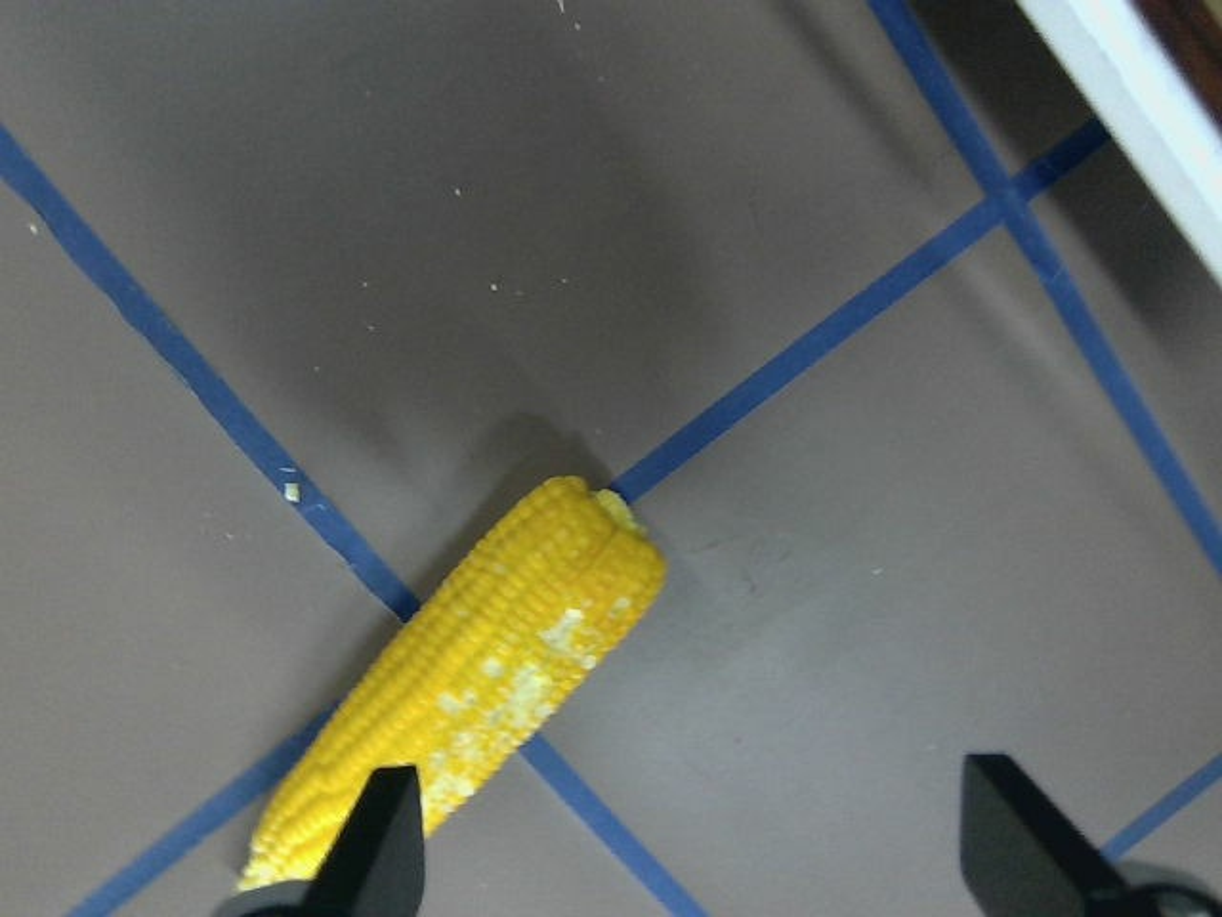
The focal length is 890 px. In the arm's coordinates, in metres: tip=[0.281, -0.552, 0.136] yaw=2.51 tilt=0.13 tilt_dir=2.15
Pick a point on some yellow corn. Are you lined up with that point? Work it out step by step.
Yellow corn: pixel (554, 587)
Where the gripper would land: (620, 608)
Error right in the picture ≈ -0.019 m
Error up in the picture ≈ 0.009 m
Picture right, in the arm's axes = (cos(yaw), sin(yaw)) = (cos(2.51), sin(2.51)) = (-0.807, 0.590)
Picture up, in the arm's axes = (-sin(yaw), cos(yaw)) = (-0.590, -0.807)
Move = error right · picture right + error up · picture up = -0.019 · (-0.807, 0.590) + 0.009 · (-0.590, -0.807) = (0.010, -0.018) m
New position = tip + move = (0.281, -0.552) + (0.010, -0.018) = (0.291, -0.570) m
Length of the move = √(0.010² + (-0.018)²) = 0.021 m
Lined up (within 0.02 m)? 0.021 ≥ 0.02, so no
